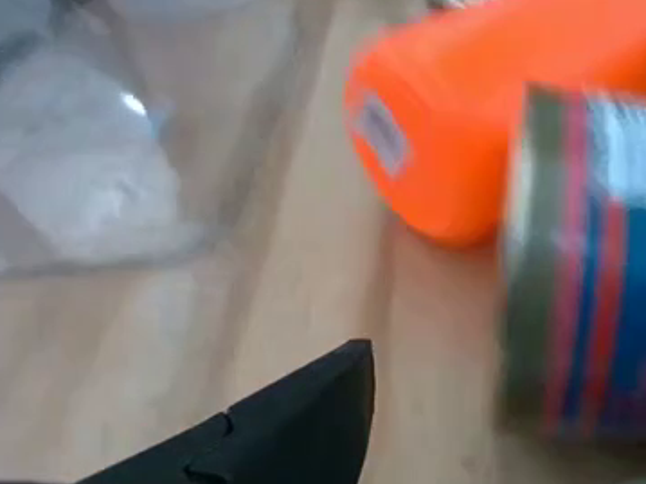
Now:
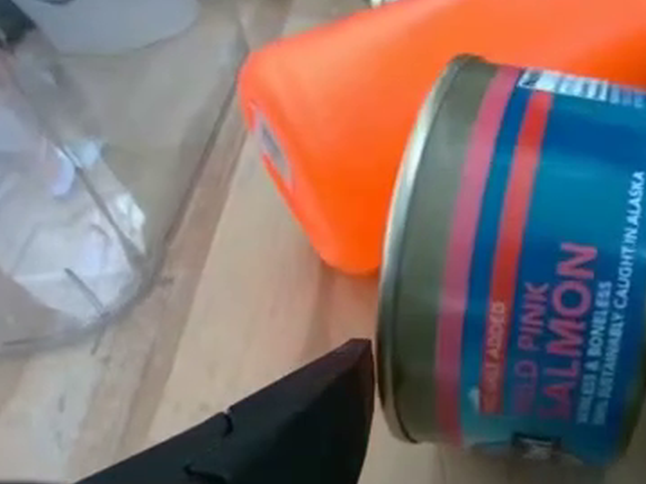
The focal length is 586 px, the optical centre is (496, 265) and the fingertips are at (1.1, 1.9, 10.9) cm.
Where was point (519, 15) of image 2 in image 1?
[576, 14]
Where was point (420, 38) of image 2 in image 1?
[499, 36]
